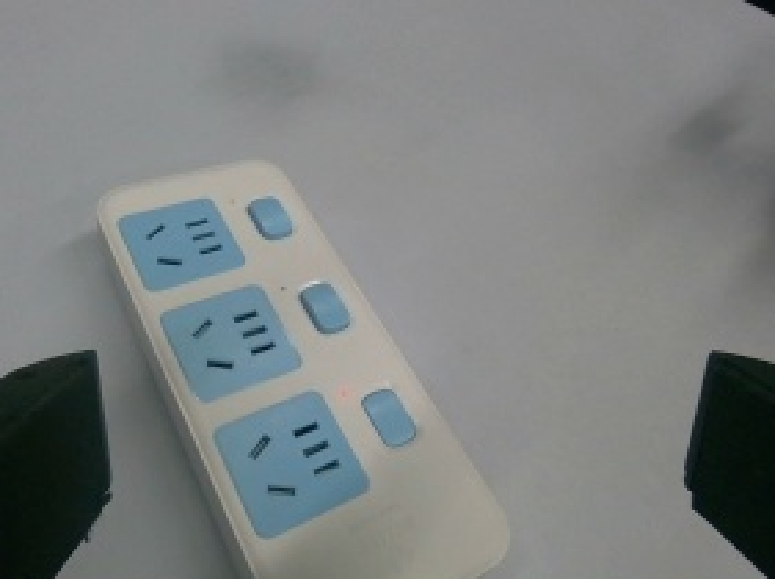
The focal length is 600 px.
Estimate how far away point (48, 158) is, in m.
0.249
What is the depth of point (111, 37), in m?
0.300
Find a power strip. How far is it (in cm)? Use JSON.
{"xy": [359, 516], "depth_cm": 16.2}
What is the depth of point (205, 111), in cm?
28.3
